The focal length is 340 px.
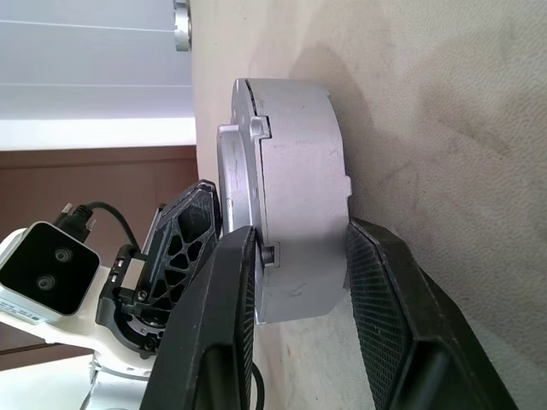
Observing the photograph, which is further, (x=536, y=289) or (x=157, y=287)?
(x=157, y=287)

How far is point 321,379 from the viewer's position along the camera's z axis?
14.6cm

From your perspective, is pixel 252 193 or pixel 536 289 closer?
pixel 536 289

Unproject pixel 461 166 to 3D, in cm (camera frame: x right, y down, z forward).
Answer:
(4.3, -0.9, 7.5)

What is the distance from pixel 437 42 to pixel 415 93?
0.01 meters

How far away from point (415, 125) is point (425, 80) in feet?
0.04

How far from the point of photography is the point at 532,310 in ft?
0.21

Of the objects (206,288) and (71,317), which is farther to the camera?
(71,317)

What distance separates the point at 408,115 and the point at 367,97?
0.02m

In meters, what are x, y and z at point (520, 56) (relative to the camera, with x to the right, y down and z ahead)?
(0.047, -0.028, 0.062)

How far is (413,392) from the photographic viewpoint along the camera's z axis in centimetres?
6.1

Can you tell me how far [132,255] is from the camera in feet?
0.60

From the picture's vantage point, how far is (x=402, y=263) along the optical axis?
0.07m

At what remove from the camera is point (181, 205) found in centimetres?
14.2

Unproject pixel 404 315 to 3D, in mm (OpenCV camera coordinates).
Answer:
(25, 20, 60)

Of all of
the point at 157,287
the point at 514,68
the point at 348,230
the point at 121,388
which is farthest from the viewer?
the point at 121,388

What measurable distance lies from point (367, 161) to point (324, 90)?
26 millimetres

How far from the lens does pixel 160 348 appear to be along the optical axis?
0.200 ft

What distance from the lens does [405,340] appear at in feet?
0.19

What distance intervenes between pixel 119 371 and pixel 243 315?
199mm

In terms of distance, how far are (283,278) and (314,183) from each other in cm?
2.9

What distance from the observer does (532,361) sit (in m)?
0.07

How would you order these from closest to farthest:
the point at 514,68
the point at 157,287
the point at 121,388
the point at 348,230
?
the point at 514,68, the point at 348,230, the point at 157,287, the point at 121,388
